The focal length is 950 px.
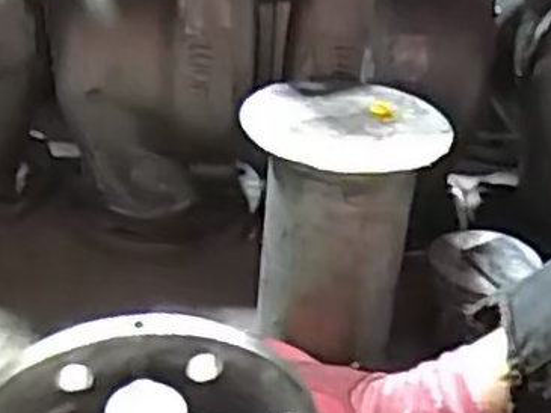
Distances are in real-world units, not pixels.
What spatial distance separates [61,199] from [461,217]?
0.41 metres

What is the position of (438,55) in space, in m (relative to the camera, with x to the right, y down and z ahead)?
(0.142, -0.132, 0.828)

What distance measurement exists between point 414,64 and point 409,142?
0.538ft

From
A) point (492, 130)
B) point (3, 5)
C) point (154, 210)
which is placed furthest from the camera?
point (492, 130)

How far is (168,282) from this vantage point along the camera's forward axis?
2.853 feet

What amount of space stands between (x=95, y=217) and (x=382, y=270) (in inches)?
12.85

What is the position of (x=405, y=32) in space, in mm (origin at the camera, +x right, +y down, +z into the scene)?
(110, -148, 802)

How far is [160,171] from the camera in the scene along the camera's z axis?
0.90m

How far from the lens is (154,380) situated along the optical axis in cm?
50.1

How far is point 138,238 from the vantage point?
0.91 meters

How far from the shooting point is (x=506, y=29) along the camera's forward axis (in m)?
0.90

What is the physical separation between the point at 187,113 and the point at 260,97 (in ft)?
0.40

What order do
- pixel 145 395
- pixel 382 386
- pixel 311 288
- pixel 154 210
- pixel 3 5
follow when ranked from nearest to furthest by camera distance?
pixel 145 395
pixel 382 386
pixel 311 288
pixel 3 5
pixel 154 210

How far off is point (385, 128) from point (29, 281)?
36.1 cm

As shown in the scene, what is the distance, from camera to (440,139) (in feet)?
2.30

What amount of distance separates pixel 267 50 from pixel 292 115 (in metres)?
0.14

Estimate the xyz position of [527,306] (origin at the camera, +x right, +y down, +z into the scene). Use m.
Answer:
(0.153, 0.061, 0.595)

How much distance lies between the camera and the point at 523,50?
87.3cm

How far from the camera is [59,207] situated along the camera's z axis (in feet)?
3.05

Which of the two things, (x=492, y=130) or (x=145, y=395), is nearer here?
(x=145, y=395)

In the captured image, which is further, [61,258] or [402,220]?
[61,258]

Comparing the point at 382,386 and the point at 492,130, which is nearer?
the point at 382,386

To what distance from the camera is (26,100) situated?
923mm
